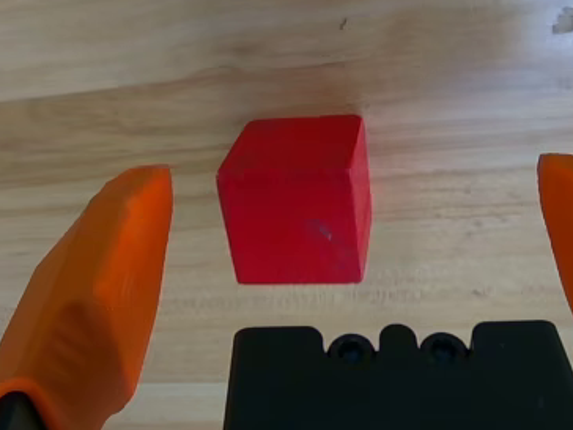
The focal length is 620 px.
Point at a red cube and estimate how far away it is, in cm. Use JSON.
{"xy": [293, 175], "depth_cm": 17.0}
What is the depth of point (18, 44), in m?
0.216
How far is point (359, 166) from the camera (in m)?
0.188
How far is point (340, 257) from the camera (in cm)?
17.9
